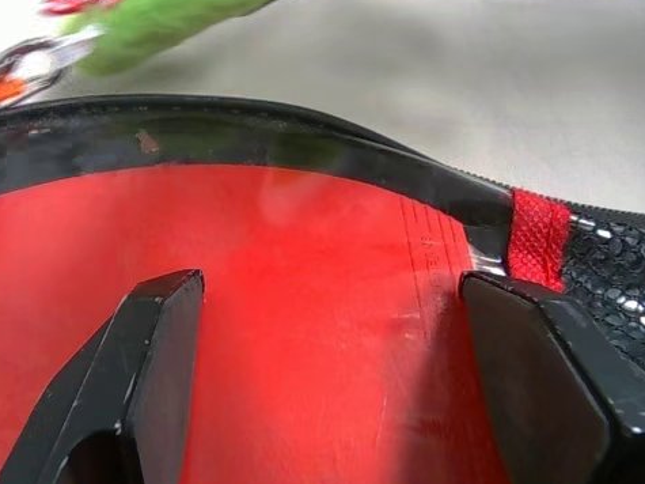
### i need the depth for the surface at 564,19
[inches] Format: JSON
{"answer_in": 7.6}

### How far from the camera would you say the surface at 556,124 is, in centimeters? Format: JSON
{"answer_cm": 16.0}

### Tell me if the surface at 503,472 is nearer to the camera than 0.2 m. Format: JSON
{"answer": true}

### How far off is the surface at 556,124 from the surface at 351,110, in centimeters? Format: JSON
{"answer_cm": 6.1}

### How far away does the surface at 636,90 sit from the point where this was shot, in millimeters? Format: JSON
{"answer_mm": 173}

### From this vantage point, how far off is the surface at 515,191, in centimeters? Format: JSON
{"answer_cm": 12.1}

